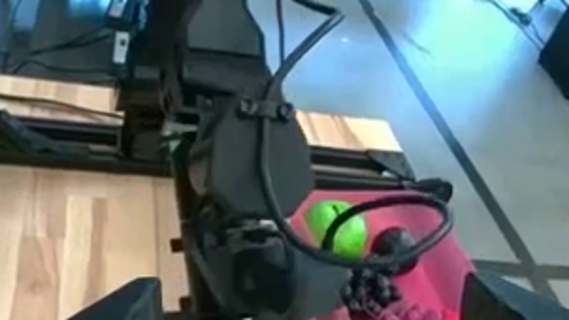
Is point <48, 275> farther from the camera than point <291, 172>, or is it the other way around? Point <48, 275>
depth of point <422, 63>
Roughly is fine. 343 cm
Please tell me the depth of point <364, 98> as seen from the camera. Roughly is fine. 293 cm
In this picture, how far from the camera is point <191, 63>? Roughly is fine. 40 cm
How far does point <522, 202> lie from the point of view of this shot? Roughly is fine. 257 cm
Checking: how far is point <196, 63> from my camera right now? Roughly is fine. 41 cm
